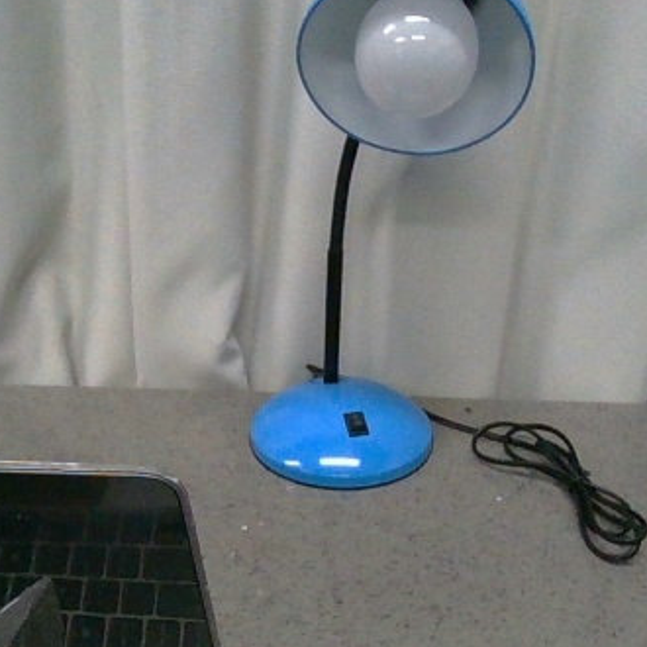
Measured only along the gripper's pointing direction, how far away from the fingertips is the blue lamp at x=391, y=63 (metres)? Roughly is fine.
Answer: 0.33
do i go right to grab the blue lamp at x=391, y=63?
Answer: Yes.
